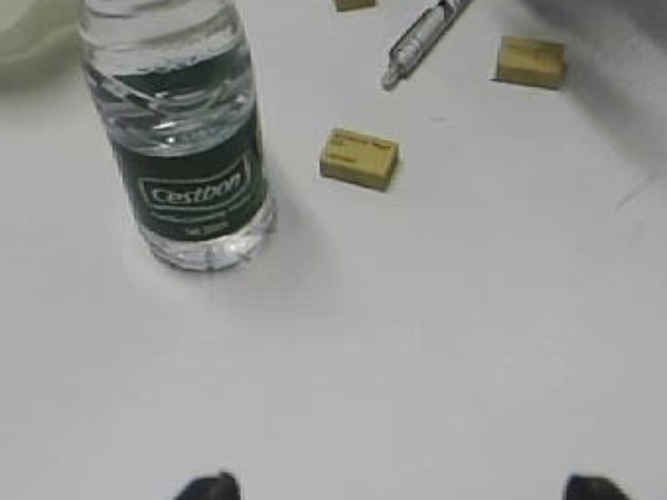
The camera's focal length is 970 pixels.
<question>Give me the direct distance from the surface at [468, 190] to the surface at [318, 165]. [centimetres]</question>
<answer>about 7.0 cm</answer>
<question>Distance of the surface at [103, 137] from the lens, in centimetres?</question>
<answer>about 46.5 cm</answer>
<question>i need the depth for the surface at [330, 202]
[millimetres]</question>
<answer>about 437 mm</answer>
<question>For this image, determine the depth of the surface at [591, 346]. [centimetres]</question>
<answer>about 38.7 cm</answer>
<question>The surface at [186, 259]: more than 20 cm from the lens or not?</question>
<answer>yes</answer>
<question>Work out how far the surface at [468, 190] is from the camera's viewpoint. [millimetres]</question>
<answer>about 437 mm</answer>
